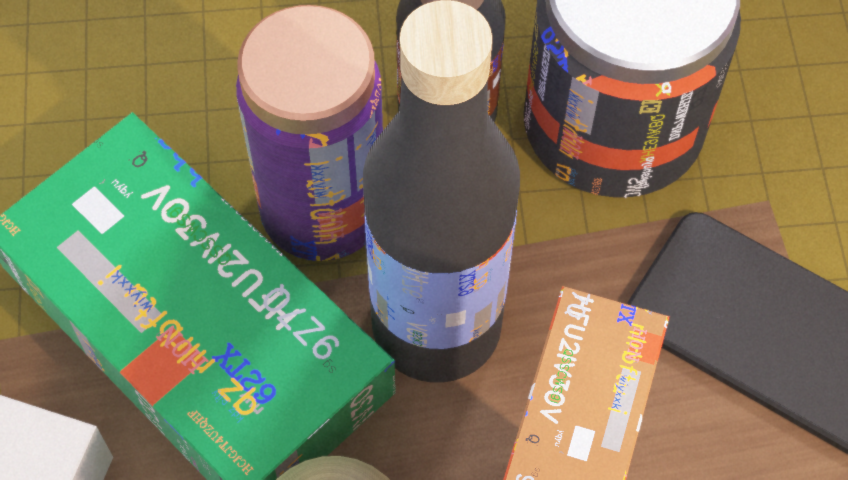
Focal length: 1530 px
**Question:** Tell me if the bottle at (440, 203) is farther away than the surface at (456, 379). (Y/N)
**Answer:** N

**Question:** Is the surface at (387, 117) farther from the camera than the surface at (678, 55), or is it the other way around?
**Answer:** the surface at (387, 117)

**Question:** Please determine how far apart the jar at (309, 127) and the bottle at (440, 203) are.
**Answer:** 8.3 cm

